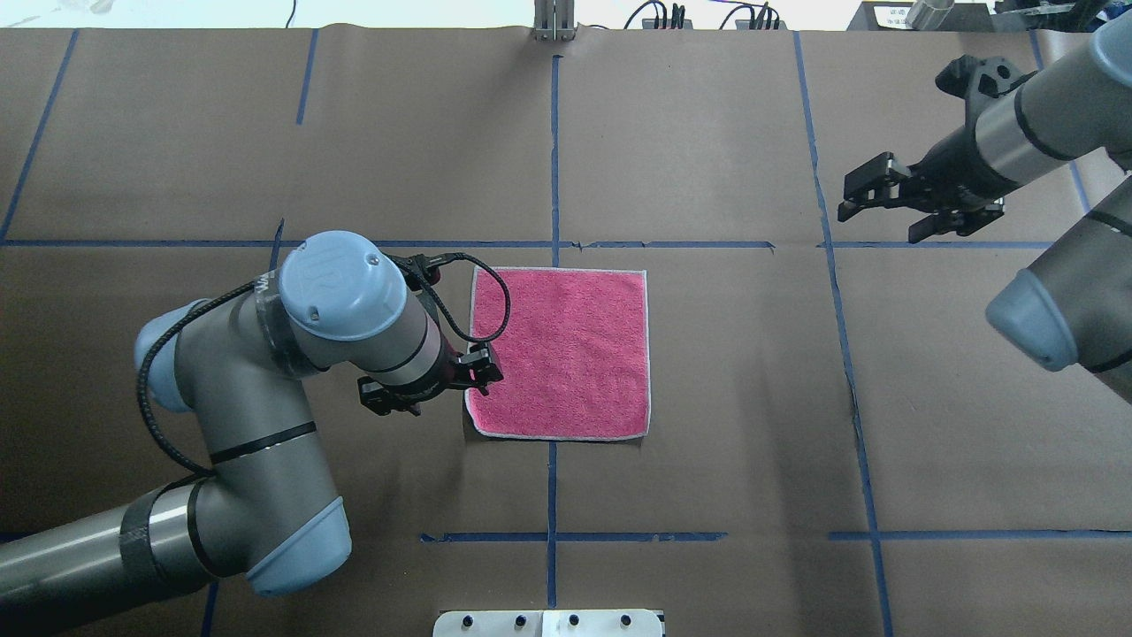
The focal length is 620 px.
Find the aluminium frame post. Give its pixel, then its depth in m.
(554, 19), 0.989 m
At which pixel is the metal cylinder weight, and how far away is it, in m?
(924, 15), 1.079 m
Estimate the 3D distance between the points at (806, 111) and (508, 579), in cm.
81.9
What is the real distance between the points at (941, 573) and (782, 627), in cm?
20.7
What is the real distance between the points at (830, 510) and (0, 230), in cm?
121.1
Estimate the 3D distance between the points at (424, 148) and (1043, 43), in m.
1.036
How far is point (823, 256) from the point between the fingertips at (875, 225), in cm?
18.7
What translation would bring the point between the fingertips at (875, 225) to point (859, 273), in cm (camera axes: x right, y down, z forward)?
6.4, 4.3, 17.8
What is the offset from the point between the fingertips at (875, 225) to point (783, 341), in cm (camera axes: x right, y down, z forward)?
-5.7, 13.9, 14.2
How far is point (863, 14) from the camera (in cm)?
111.4
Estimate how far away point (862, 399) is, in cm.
82.1
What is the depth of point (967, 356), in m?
0.845
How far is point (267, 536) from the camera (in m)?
0.432
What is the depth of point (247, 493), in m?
0.433
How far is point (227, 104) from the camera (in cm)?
98.0
